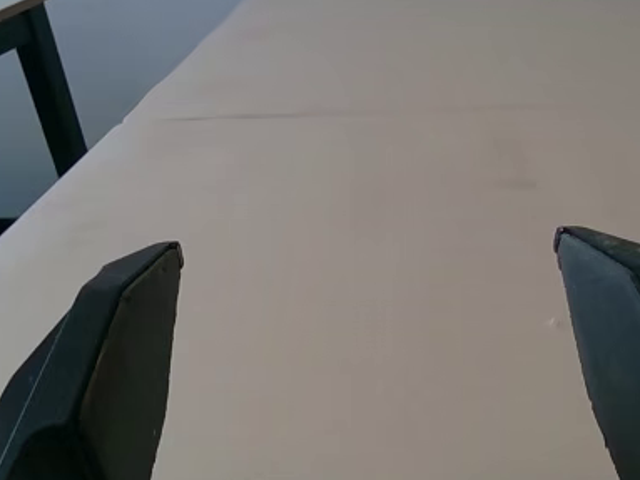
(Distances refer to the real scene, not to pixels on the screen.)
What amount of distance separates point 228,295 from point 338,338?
7.1 cm

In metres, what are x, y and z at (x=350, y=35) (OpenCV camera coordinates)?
(0.035, -0.236, 0.763)

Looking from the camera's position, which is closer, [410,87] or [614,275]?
[614,275]

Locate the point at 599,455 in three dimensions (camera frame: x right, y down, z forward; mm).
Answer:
(98, 76, 231)

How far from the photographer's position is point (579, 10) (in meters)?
0.751

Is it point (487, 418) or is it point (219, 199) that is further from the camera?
point (219, 199)

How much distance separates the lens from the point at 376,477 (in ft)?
0.769

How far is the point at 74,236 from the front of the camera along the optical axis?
41.8cm

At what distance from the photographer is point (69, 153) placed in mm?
1256

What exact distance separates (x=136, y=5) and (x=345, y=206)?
1.200m

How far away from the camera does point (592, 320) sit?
112 millimetres

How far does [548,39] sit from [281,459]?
1.859ft

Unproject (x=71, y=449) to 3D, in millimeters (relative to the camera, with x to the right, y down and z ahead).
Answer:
(-31, 26, 83)

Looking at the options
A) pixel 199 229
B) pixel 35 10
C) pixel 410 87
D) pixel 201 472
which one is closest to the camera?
pixel 201 472

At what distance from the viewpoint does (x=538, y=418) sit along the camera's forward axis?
24.8 cm

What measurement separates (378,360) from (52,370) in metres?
0.211

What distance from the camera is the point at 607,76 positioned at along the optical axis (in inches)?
22.02

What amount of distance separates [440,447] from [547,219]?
6.92 inches

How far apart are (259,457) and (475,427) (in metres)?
0.082

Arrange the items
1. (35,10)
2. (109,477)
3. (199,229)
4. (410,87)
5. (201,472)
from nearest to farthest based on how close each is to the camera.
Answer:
(109,477) < (201,472) < (199,229) < (410,87) < (35,10)

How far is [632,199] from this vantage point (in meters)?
0.378

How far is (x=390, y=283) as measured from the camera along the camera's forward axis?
33.5cm

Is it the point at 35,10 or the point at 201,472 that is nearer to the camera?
the point at 201,472
